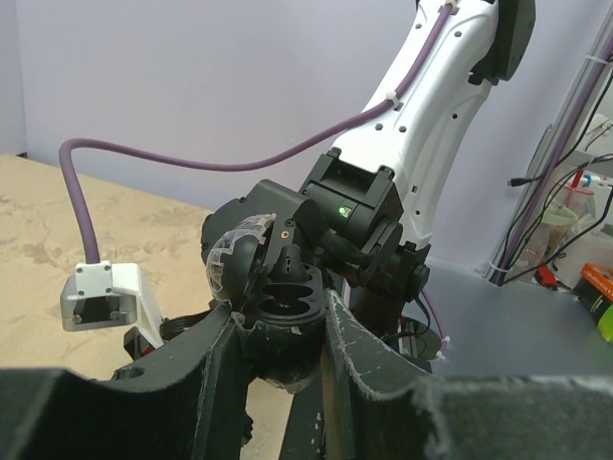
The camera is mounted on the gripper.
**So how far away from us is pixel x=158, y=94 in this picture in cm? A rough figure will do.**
It's 77 centimetres away.

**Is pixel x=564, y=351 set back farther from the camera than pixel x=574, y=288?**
nope

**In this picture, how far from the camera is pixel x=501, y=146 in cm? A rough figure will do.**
Maybe 70 centimetres.

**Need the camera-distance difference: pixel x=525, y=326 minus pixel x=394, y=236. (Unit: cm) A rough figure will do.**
Looks like 35 centimetres.

